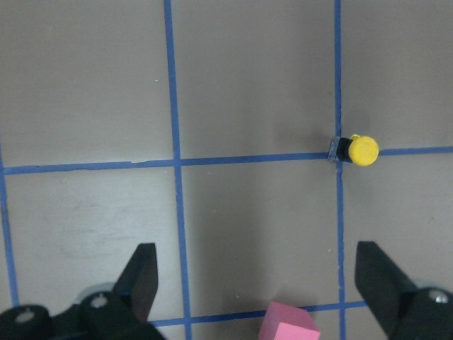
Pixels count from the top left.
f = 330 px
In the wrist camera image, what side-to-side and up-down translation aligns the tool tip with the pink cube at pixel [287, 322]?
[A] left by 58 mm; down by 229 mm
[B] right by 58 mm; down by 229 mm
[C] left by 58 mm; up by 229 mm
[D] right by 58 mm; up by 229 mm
B
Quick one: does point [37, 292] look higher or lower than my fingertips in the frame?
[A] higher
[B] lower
B
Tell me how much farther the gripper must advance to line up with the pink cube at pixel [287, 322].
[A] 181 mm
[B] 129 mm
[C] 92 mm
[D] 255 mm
D
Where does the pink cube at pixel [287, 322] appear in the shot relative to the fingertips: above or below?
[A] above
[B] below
B
